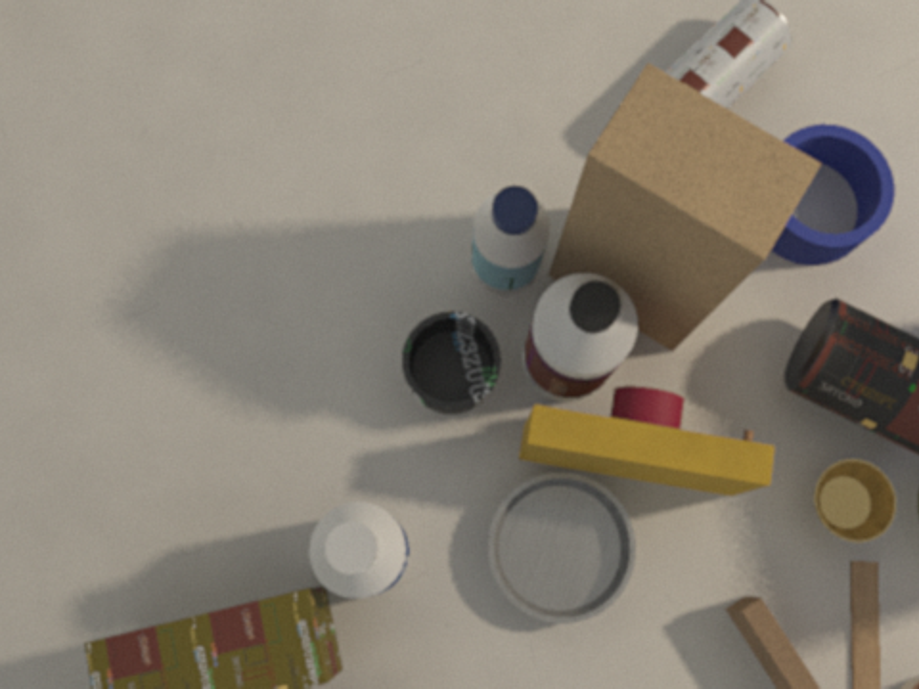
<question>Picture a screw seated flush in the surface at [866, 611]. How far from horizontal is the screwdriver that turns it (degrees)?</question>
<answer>90</answer>
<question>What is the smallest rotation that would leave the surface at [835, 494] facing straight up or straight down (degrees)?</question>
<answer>1</answer>
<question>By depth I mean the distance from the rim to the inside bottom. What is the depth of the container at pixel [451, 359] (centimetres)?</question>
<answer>3.6</answer>
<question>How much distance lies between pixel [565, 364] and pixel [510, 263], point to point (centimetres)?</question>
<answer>8.7</answer>
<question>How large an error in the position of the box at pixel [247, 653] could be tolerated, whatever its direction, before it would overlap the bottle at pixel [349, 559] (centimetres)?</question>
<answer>0.8</answer>
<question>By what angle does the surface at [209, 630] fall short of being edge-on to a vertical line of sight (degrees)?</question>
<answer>90</answer>
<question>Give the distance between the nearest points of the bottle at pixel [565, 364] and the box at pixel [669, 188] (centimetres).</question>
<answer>1.3</answer>
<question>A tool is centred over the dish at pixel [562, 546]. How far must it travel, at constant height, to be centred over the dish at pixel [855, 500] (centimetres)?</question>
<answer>21.1</answer>
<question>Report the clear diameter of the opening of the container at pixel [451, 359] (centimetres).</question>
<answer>6.0</answer>
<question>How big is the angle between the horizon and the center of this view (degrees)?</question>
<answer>78</answer>
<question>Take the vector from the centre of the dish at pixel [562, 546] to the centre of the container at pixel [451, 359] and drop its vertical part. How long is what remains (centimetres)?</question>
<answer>15.0</answer>
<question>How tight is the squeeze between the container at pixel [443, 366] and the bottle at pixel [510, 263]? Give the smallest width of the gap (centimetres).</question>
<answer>3.2</answer>
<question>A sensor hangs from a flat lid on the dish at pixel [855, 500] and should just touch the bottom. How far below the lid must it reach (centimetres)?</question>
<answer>2.0</answer>
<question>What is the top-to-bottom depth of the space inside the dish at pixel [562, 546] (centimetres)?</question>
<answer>1.6</answer>
